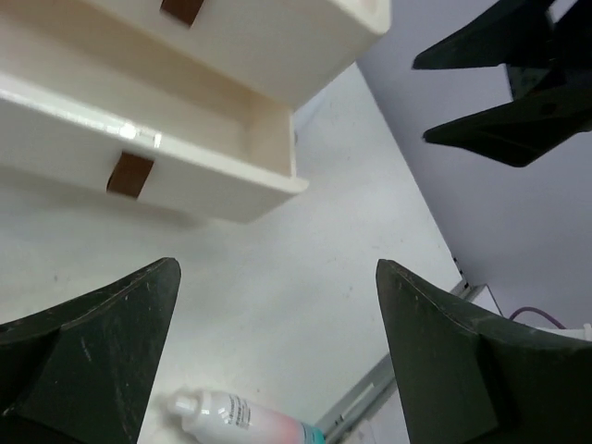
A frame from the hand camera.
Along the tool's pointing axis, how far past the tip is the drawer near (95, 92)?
17.6 cm

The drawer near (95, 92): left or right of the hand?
left

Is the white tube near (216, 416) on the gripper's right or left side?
left

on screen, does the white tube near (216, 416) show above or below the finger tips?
below

